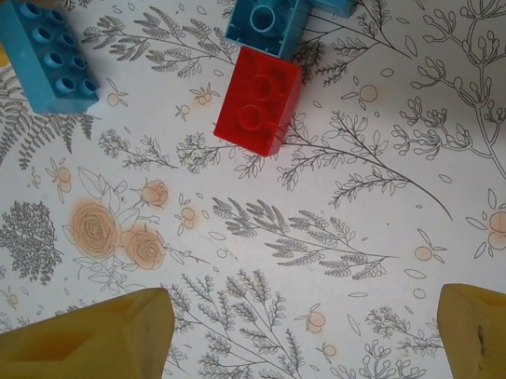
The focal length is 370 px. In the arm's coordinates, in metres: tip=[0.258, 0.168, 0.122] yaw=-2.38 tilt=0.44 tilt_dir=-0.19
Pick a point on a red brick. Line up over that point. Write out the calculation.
Red brick: pixel (259, 101)
Going straight down, the gripper lands at: (355, 211)
Offset right in the picture ≈ -0.045 m
Offset up in the picture ≈ 0.059 m
Picture right, in the arm's axes = (cos(yaw), sin(yaw)) = (cos(-2.38), sin(-2.38)) = (-0.724, -0.690)
Picture up, in the arm's axes = (-sin(yaw), cos(yaw)) = (0.690, -0.724)
Move = offset right · picture right + offset up · picture up = -0.045 · (-0.724, -0.690) + 0.059 · (0.690, -0.724) = (0.073, -0.012) m
New position = tip + move = (0.258, 0.168) + (0.073, -0.012) = (0.331, 0.156) m
Length of the move = √(0.073² + (-0.012)²) = 0.074 m
Lined up before moving (within 0.02 m)? 0.074 ≥ 0.02, so no
